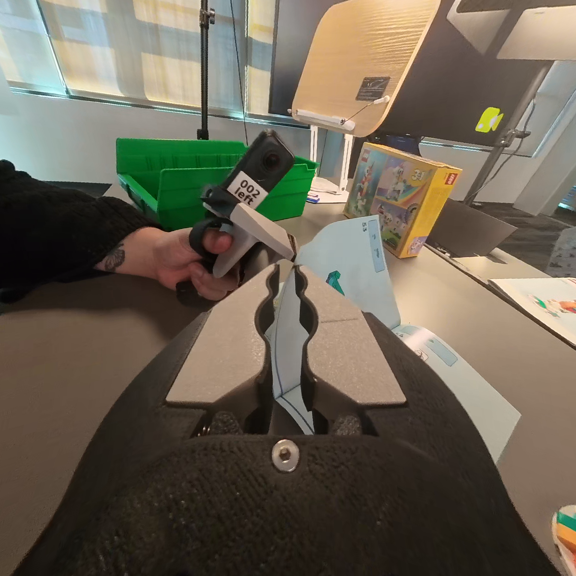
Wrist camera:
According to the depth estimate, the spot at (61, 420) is 160 millimetres from the camera.
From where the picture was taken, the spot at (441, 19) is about 1260 millimetres away.
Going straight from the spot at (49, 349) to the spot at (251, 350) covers 223 millimetres.
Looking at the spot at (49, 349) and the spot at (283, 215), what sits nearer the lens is the spot at (49, 349).
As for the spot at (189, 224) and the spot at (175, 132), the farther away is the spot at (175, 132).
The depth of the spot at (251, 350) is 79 millimetres.
